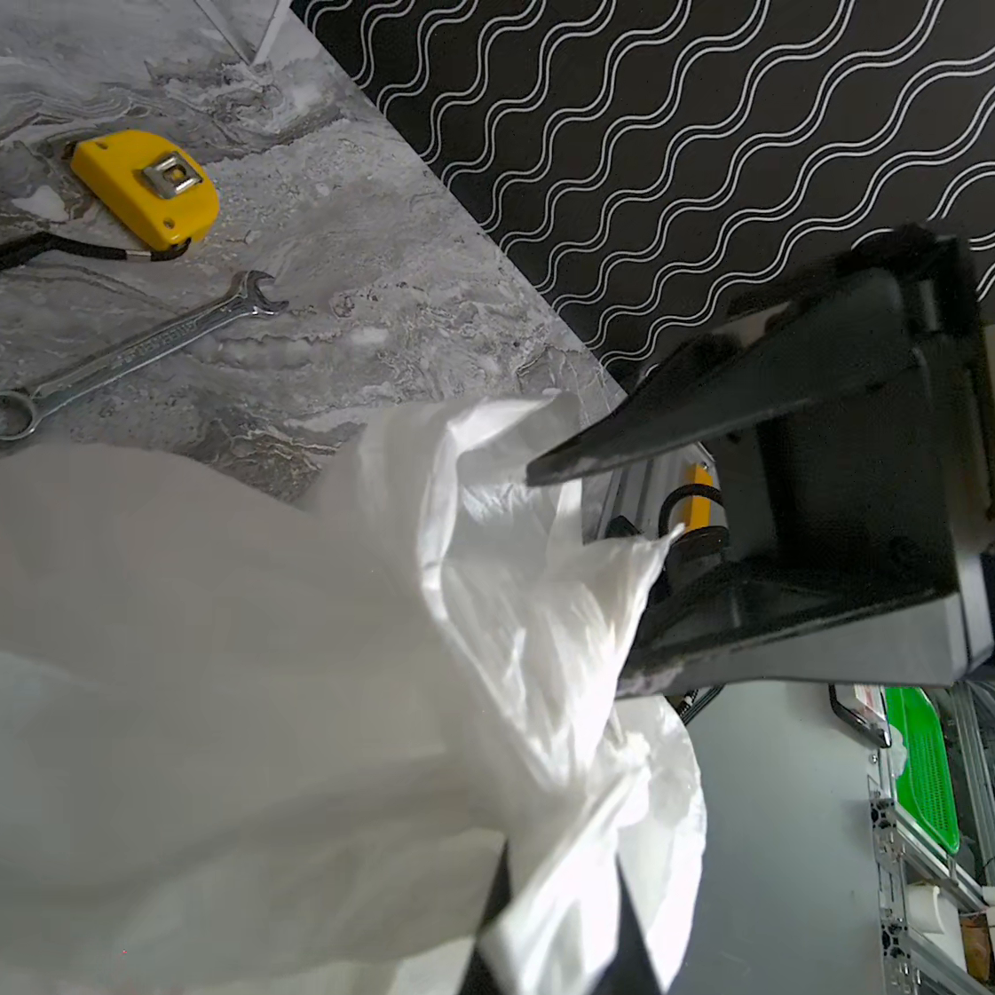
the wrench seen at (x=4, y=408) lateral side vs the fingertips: left
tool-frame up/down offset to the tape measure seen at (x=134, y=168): 92 mm up
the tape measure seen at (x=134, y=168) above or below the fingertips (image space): above
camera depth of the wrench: 265 mm
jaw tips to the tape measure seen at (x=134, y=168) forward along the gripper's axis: 303 mm
